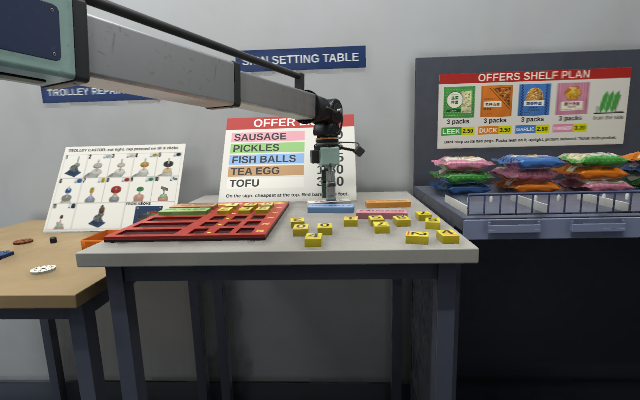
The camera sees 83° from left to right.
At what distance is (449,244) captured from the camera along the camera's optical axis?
0.65 m

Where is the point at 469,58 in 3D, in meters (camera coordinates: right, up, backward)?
(0.482, 0.456, -1.176)

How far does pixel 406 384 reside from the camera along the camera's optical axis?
1405mm

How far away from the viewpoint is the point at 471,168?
1.00 m

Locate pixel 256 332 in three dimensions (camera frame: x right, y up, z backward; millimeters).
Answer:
(-245, -512, -1410)

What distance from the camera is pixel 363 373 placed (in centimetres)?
141.8

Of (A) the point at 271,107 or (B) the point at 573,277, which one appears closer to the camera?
(A) the point at 271,107

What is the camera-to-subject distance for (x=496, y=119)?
47.35 inches

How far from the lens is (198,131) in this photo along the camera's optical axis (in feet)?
4.23

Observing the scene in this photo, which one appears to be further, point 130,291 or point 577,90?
point 577,90

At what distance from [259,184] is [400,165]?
49.7cm

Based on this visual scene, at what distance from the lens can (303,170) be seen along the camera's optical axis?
3.712 ft

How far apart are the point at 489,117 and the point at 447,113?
13.8cm

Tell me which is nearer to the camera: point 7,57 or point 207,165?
point 7,57

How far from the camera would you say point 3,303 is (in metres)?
0.69

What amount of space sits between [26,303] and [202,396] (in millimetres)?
901

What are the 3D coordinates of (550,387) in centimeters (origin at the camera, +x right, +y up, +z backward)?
(83.3, -67.8, -131.9)

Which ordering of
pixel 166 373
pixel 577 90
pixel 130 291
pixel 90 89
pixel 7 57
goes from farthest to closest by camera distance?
pixel 166 373 → pixel 90 89 → pixel 577 90 → pixel 130 291 → pixel 7 57

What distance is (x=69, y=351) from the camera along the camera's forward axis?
1463 millimetres

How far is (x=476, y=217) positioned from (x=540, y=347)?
89.8 centimetres

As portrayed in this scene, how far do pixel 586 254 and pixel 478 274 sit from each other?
371 millimetres

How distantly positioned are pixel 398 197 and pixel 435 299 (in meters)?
0.49

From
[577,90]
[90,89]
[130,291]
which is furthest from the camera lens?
[90,89]
